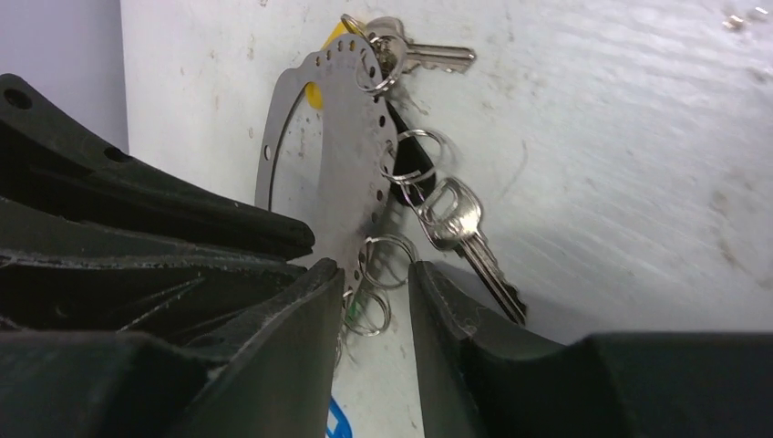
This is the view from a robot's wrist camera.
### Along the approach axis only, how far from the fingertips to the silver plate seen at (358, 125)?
2.0 inches.

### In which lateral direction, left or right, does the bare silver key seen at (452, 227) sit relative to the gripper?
Right.

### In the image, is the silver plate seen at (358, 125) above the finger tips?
Yep.

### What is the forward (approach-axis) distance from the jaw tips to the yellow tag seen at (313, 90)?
3.4 inches.

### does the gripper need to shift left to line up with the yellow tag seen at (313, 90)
Yep.

